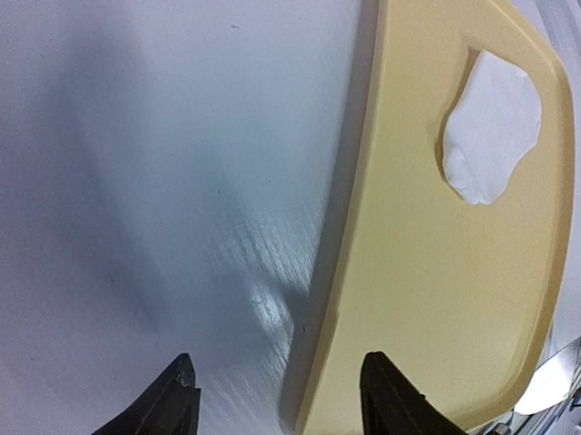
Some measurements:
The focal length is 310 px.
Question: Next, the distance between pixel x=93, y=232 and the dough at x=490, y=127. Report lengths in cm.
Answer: 20.0 cm

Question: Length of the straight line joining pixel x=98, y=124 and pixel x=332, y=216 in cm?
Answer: 9.4 cm

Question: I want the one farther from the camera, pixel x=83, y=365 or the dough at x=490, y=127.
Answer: The dough at x=490, y=127

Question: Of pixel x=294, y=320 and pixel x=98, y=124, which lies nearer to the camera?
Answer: Pixel x=98, y=124

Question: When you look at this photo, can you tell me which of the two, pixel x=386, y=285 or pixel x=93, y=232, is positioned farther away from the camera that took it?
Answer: Pixel x=386, y=285

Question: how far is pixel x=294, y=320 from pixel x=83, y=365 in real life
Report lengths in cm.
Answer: 8.7 cm

